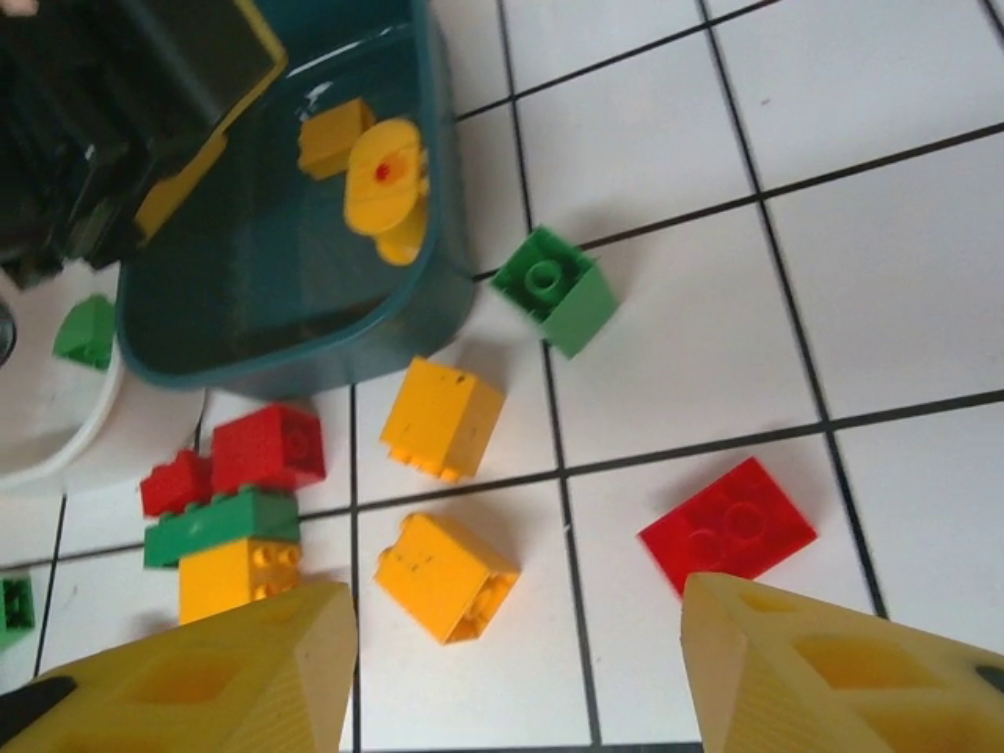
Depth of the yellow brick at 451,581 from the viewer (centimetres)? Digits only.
22.3
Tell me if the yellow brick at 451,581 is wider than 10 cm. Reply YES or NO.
NO
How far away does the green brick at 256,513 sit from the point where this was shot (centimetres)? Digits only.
26.8
